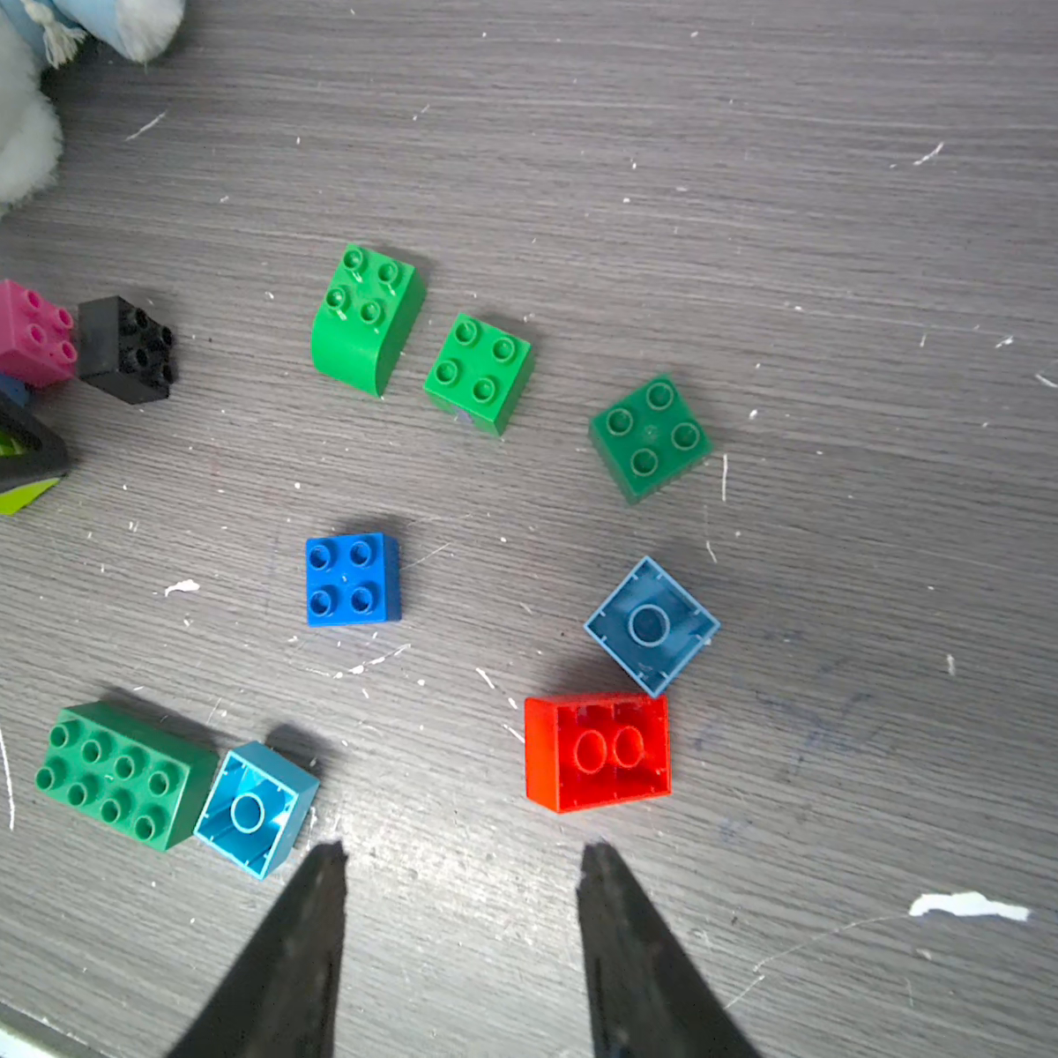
Report the longest visible dimension of the green brick @ <119, 769>. Answer: about 6.8 cm
